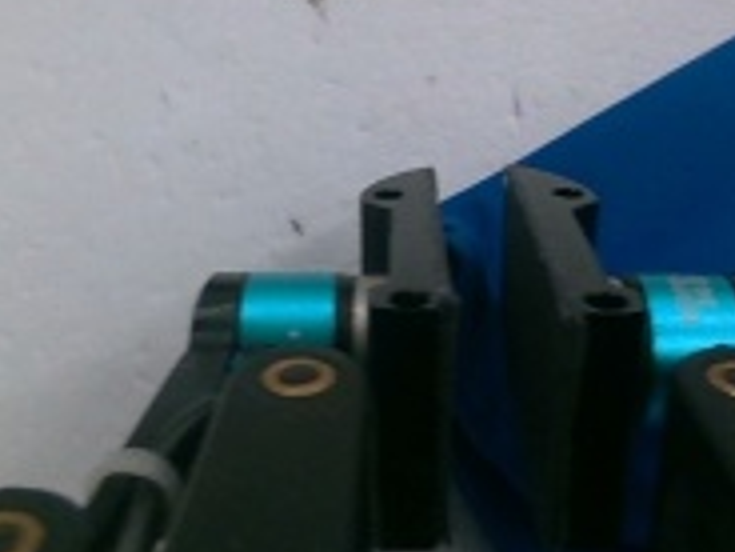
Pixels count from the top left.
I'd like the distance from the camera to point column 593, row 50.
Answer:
13.7 cm
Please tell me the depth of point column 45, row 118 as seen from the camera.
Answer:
12.7 cm
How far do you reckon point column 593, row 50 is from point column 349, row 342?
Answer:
7.9 cm
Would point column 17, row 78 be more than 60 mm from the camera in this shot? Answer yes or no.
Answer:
yes
